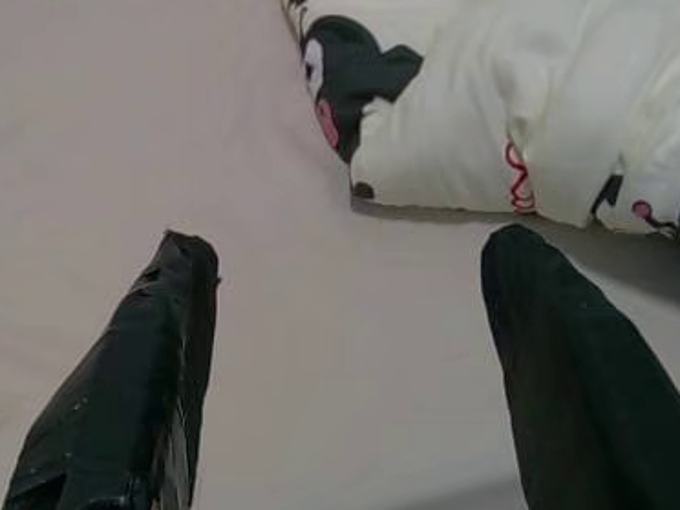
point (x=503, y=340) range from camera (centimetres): 10.2
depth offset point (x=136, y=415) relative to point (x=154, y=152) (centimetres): -56.3
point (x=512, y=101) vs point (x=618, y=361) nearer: point (x=618, y=361)
